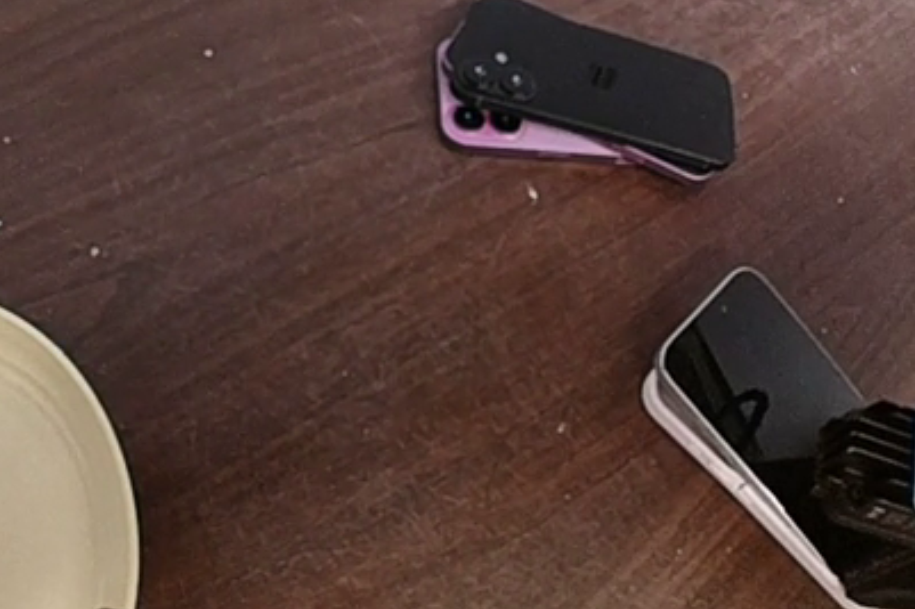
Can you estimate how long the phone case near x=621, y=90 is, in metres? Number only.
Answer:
0.149
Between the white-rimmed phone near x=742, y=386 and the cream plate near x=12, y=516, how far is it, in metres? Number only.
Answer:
0.293
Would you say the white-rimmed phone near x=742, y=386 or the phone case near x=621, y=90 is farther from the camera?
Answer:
phone case
